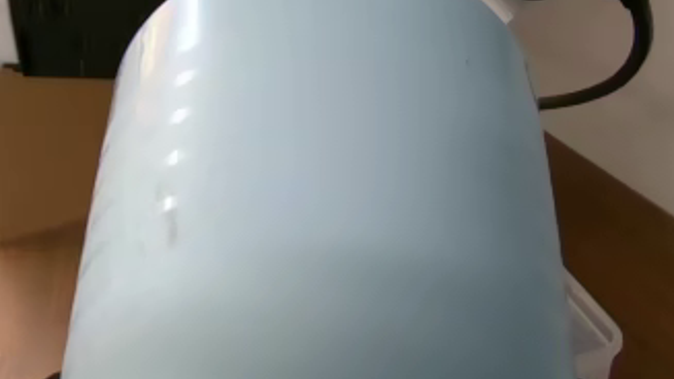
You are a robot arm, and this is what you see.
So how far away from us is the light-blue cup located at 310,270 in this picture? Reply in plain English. From where the picture was taken, the light-blue cup located at 310,270 is about 6.9cm away.
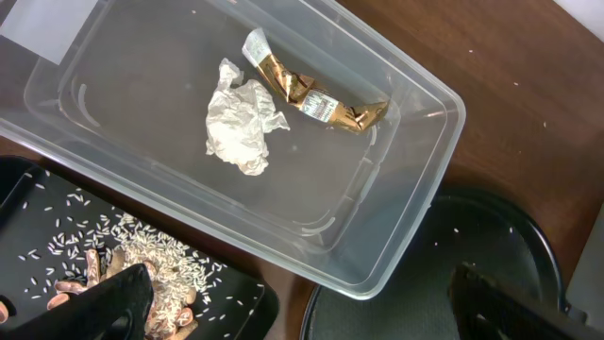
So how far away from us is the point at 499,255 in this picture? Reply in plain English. From where the picture was taken, the point at 499,255 is about 39.8cm away.
